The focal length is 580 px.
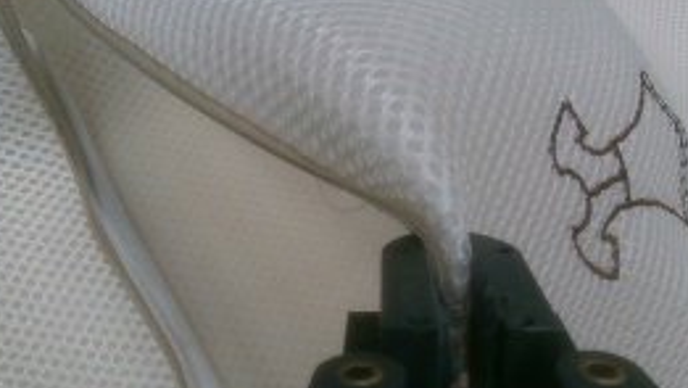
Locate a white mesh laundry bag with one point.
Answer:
(270, 93)

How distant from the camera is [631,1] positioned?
11.33 inches

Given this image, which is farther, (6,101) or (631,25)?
(631,25)

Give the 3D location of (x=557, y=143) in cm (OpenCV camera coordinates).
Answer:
(8.0, -1.9, 20.9)

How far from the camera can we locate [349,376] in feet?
0.238

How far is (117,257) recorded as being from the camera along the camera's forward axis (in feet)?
0.611

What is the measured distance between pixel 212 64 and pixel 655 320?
0.172 meters

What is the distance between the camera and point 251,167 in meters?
0.206

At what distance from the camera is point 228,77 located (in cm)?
13.7

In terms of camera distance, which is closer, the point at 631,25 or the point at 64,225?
the point at 64,225

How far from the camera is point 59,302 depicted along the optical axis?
0.585 ft

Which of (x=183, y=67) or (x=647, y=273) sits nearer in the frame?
(x=183, y=67)

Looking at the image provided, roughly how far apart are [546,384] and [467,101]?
14.2cm

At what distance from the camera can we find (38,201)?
190mm

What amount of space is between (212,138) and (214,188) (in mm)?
19

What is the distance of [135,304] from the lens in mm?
180

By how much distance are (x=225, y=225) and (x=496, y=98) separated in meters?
0.105

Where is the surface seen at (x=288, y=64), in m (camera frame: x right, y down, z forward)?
(-0.011, -0.027, 0.124)
